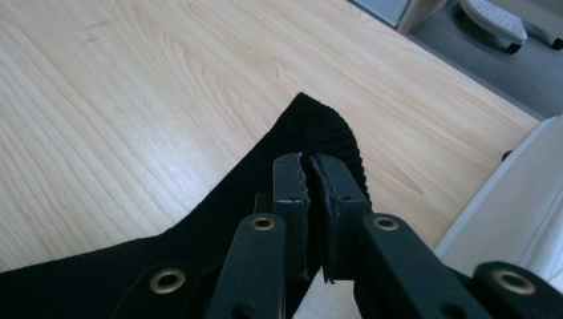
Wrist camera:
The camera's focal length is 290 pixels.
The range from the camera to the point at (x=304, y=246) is 8.2 cm.
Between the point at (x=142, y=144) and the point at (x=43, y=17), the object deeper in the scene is the point at (x=43, y=17).
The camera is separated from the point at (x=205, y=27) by 31.6 cm.
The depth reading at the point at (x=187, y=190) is 21.0 cm.
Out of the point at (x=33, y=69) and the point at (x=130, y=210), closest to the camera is the point at (x=130, y=210).
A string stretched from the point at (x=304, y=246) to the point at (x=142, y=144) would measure 18.7 cm.
